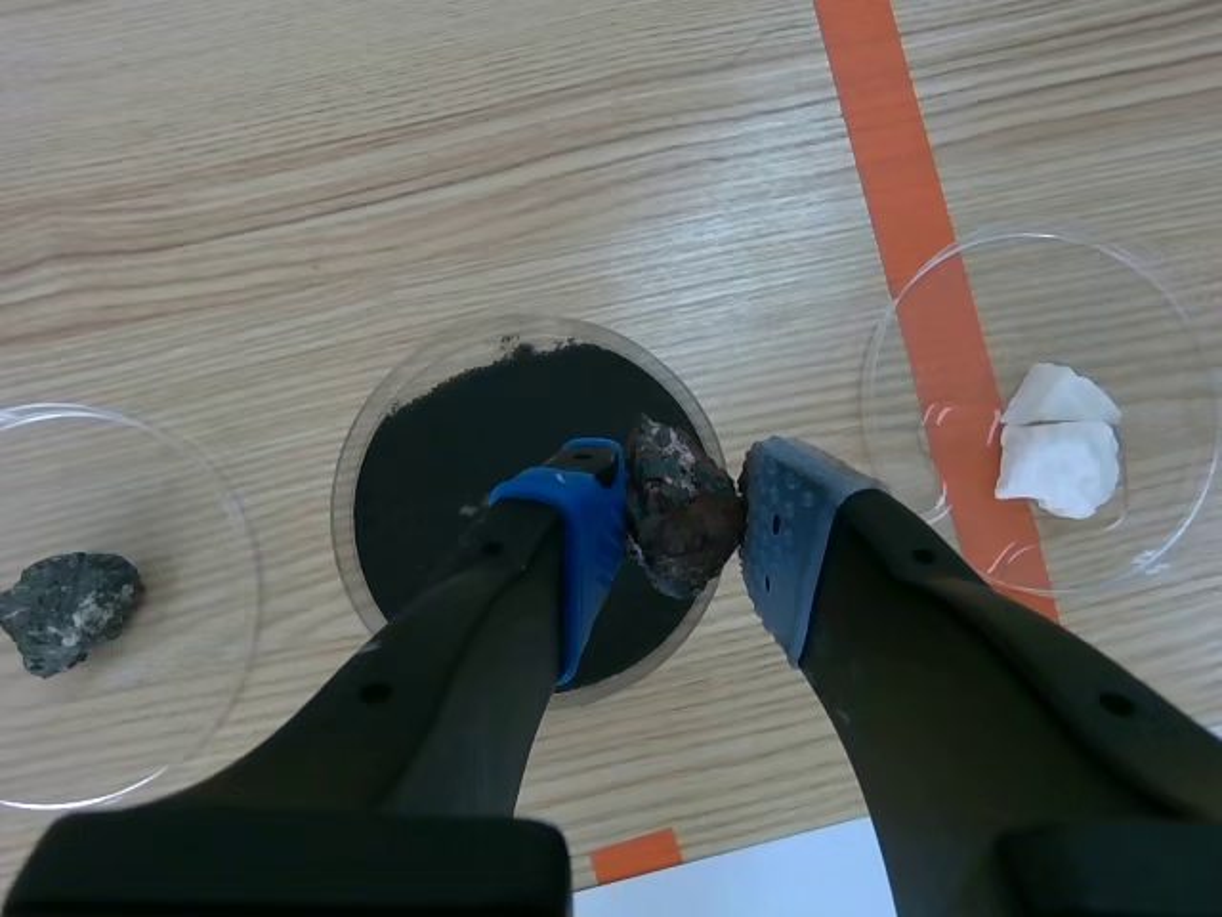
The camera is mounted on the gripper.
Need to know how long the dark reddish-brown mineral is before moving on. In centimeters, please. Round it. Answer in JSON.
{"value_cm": 3}

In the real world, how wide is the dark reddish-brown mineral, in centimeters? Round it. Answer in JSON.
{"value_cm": 2}

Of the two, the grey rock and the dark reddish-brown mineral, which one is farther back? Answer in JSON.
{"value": "grey rock"}

